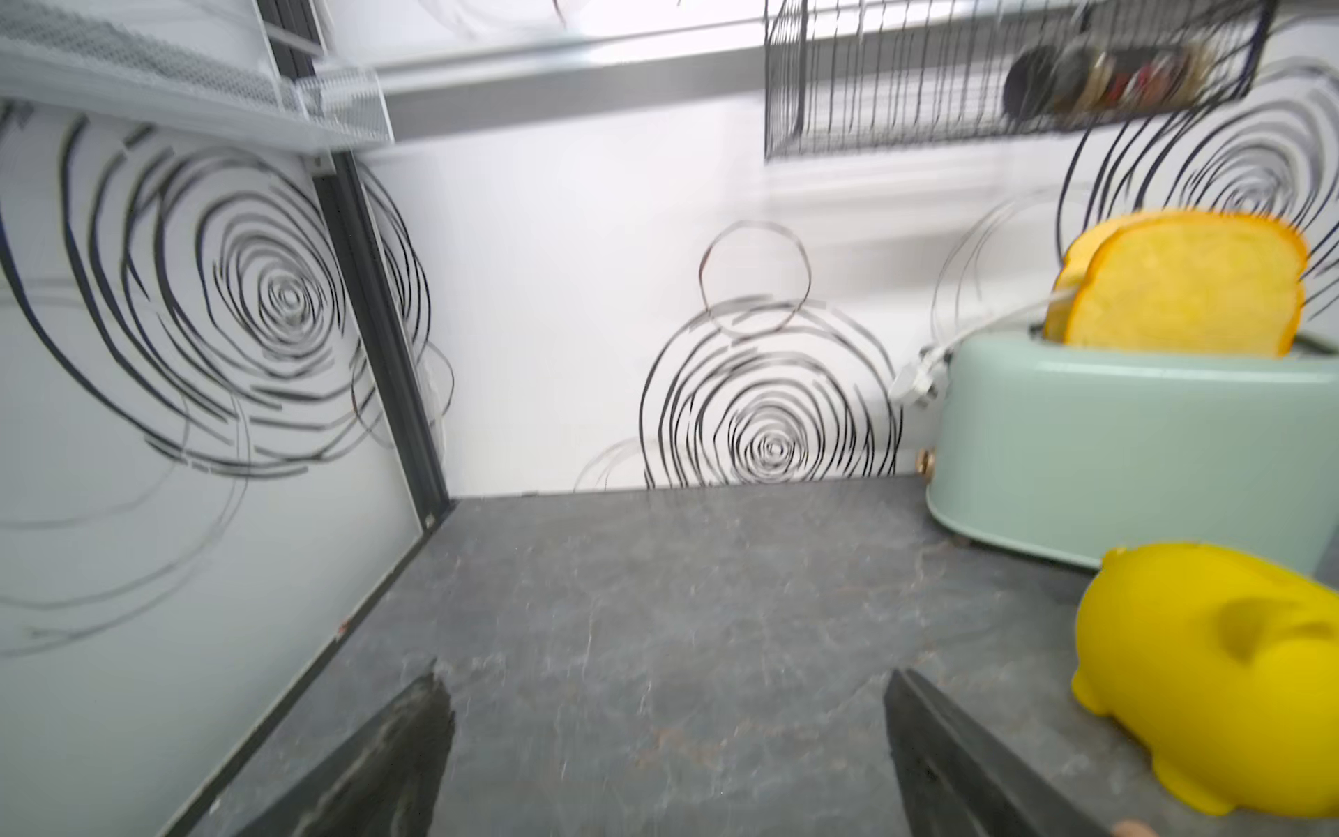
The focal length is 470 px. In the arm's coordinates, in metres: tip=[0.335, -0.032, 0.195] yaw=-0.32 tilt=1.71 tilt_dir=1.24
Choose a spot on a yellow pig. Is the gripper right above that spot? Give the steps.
Yellow pig: at (1218, 674)
Where the gripper would land: below the image
Error right in the image ≈ 0.235 m
Error up in the image ≈ 0.086 m
Image right, in the arm's axes = (cos(yaw), sin(yaw)) = (cos(-0.32), sin(-0.32)) = (0.949, -0.315)
Image up, in the arm's axes = (-sin(yaw), cos(yaw)) = (0.315, 0.949)
Move = error right * image right + error up * image up = 0.235 * (0.949, -0.315) + 0.086 * (0.315, 0.949) = (0.250, 0.008) m
Goal = tip + move = (0.335, -0.032) + (0.250, 0.008) = (0.585, -0.024) m
Length of the move = sqrt(0.250^2 + 0.008^2) = 0.250 m
Lined up (within 0.02 m)? 0.250 >= 0.02, so no
